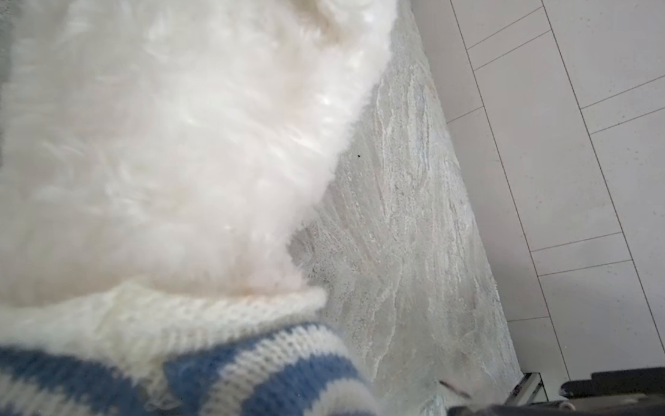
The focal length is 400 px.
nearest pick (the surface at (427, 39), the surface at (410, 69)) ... the surface at (410, 69)
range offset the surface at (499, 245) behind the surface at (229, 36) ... 60.9 centimetres
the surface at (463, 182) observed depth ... 66.3 centimetres
